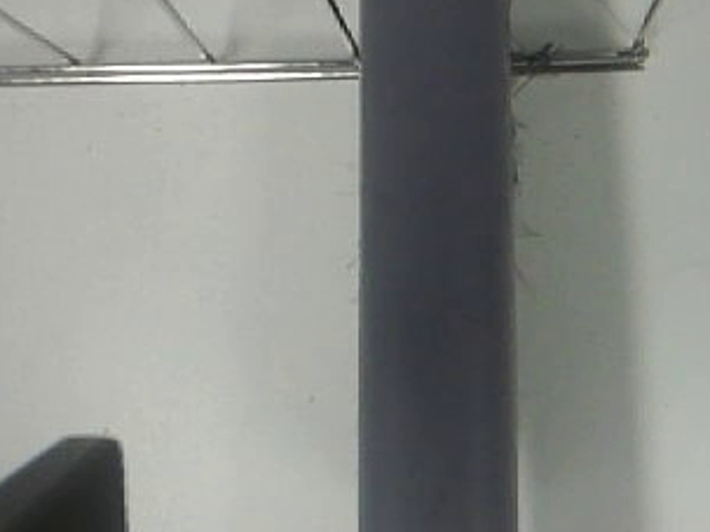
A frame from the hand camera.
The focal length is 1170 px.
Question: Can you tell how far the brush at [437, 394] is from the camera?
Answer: about 20.7 centimetres

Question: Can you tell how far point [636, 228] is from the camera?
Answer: about 31.2 centimetres

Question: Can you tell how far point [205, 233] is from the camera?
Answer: about 32.6 centimetres

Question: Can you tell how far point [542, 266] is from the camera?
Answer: about 31.4 centimetres

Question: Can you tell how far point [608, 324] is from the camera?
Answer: about 31.2 centimetres

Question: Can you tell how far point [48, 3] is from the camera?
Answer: about 33.1 centimetres

